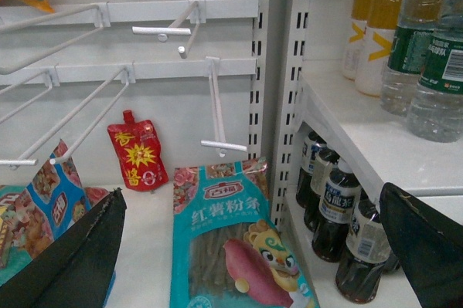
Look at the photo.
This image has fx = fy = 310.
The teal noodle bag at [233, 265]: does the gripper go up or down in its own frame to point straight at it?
down

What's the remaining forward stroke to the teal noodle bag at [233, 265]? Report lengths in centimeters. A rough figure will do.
21 centimeters

